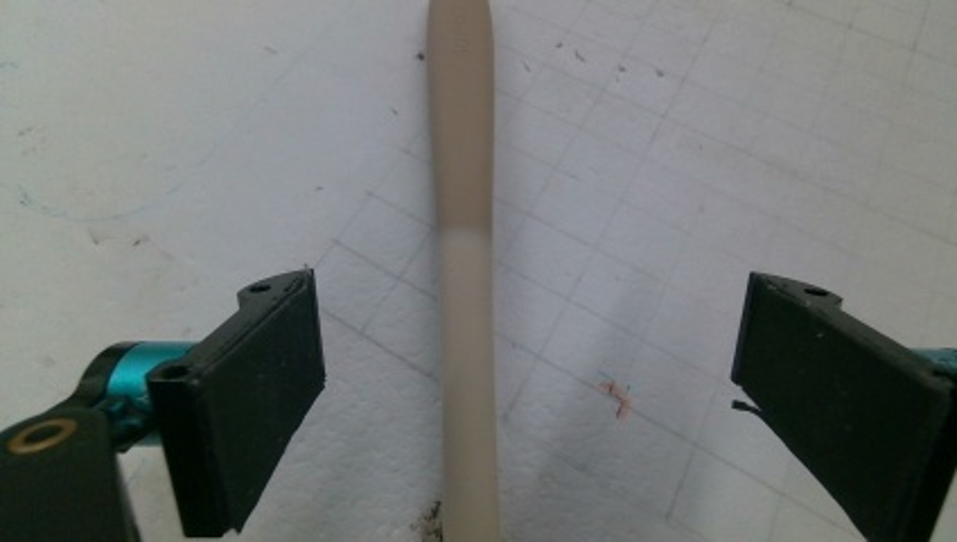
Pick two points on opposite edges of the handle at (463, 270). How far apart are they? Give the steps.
Real size ≈ 1.6 cm
Edges: (441, 271), (493, 270)
Apparent size = sqrt((493 - 441)^2 + (271 - 270)^2) = 52 px
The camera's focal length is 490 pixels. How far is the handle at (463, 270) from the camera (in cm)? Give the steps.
Depth = focal length * real size / apparent size = 490 * 1.6 / 52 = 15.1 cm
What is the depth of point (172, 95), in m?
0.176
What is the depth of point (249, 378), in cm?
7.1
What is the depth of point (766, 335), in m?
0.089
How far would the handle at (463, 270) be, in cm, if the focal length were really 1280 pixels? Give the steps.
Depth = focal length * real size / apparent size = 1280 * 1.6 / 52 = 39.4 cm
